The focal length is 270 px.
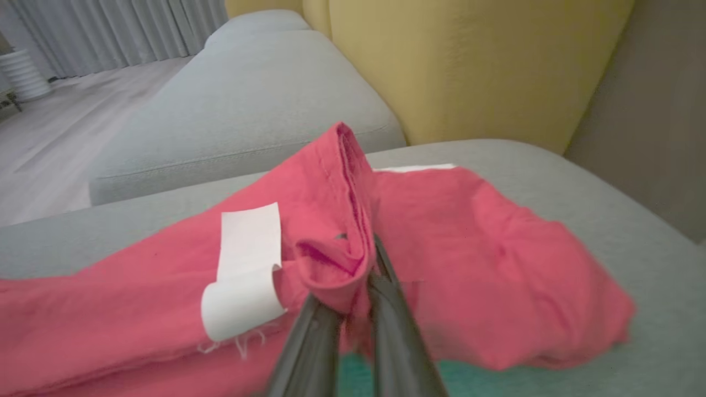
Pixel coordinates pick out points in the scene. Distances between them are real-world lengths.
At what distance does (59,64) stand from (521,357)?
4274 mm

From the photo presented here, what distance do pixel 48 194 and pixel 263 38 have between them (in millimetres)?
1036

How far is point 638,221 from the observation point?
22.4 cm

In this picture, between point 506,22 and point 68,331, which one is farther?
point 506,22

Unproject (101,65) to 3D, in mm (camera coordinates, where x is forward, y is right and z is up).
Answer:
(2689, -2626, 1610)

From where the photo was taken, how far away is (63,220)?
0.884ft

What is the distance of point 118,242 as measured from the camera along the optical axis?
0.733ft

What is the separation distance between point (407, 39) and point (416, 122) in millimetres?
138

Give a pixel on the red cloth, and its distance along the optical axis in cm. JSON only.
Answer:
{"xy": [442, 231], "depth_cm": 17.1}

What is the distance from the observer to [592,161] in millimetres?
485

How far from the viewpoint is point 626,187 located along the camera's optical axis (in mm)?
442

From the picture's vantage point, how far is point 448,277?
0.138m

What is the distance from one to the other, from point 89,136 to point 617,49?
6.871 feet

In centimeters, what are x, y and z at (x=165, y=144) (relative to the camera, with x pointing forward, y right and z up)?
(43.3, -30.4, 12.2)

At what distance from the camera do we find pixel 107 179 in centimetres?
41.0

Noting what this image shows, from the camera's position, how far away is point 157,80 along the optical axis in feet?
7.065

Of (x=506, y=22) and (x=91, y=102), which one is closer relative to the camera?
(x=506, y=22)

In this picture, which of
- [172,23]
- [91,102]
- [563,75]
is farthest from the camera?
[172,23]
